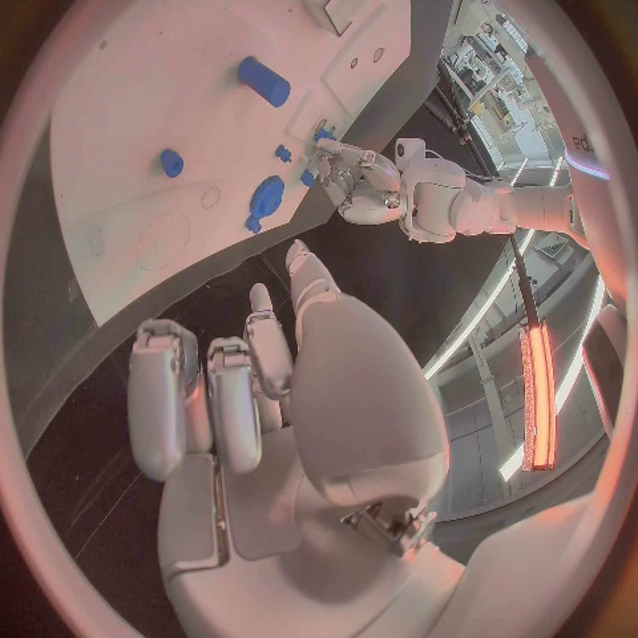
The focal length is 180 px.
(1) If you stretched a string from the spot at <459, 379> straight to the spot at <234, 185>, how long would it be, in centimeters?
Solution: About 305.5 centimeters.
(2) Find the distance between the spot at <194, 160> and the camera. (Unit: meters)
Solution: About 0.108 meters.
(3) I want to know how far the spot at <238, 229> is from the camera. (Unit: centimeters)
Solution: About 25.9 centimeters.
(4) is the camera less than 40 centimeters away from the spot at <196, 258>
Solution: Yep.
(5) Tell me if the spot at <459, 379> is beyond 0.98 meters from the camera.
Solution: Yep.
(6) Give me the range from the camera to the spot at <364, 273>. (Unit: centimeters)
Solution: About 104.7 centimeters.
